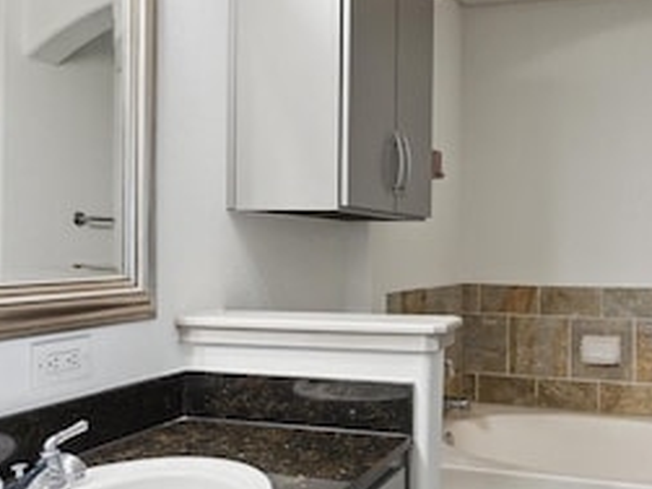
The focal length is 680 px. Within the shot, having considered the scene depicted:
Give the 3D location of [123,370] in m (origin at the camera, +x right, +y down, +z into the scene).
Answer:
(-0.40, 0.27, 1.48)

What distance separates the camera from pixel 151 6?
1.57 meters

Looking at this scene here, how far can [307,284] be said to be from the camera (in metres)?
2.24

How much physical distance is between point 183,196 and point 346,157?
0.40m

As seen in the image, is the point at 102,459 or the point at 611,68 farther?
the point at 611,68

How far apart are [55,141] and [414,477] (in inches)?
38.3

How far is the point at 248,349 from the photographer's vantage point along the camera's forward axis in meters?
1.59

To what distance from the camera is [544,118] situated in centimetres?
349

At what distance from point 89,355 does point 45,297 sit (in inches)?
6.0

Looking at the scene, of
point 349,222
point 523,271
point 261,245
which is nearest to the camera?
point 261,245

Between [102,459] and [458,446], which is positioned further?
[458,446]

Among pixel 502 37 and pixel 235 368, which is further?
pixel 502 37

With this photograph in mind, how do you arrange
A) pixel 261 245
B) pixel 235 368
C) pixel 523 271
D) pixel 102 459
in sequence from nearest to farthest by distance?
1. pixel 102 459
2. pixel 235 368
3. pixel 261 245
4. pixel 523 271

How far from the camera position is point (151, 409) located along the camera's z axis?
4.98ft

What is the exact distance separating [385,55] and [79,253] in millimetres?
984

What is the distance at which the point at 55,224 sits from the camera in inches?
54.6

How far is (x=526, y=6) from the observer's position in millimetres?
3539

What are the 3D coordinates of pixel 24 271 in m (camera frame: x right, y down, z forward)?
(-0.52, 0.05, 1.31)

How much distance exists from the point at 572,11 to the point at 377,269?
188 cm

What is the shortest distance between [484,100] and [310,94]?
2125mm

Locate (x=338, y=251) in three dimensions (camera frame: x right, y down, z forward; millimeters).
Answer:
(67, 28, 2450)

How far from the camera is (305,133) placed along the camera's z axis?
1.77 meters

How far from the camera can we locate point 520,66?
11.6ft
